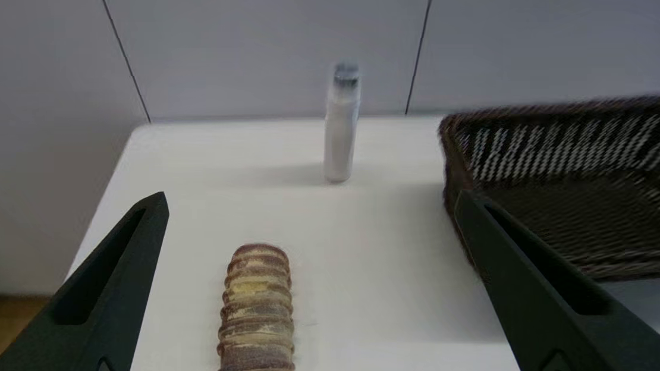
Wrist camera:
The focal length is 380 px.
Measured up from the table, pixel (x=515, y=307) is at 27.1 cm.
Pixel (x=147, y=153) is 0.0 cm above the table.
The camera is 35.8 cm above the table.
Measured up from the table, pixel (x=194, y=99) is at 3.9 cm.
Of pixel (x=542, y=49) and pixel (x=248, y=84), pixel (x=248, y=84) is lower.
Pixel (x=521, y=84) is 3.8 cm above the table.
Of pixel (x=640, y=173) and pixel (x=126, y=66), pixel (x=126, y=66) is higher.
